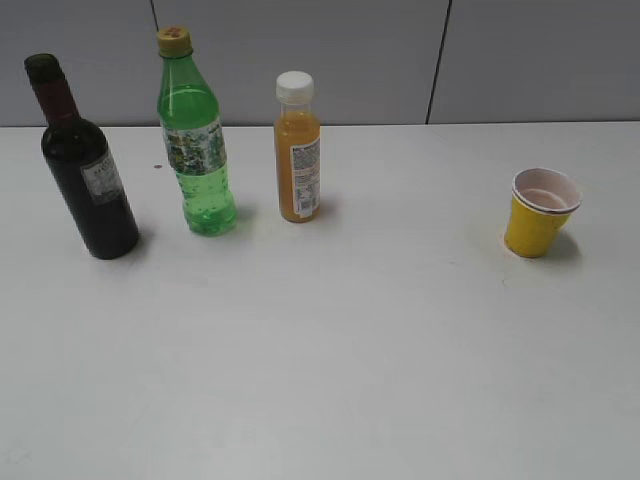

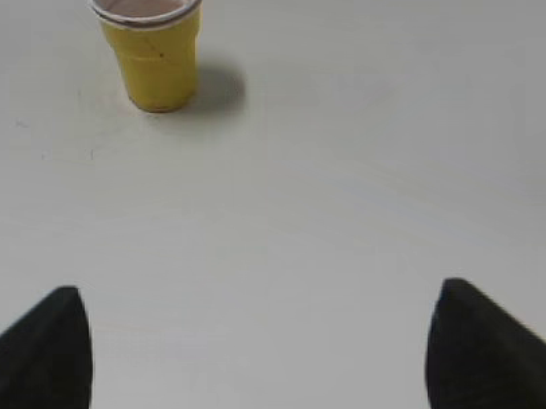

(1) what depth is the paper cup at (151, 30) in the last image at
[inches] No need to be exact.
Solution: 15
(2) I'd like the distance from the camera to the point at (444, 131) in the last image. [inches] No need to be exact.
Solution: 17
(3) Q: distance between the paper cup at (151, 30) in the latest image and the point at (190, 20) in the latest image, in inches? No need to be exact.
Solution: 1
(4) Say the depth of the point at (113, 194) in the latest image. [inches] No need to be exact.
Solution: 16
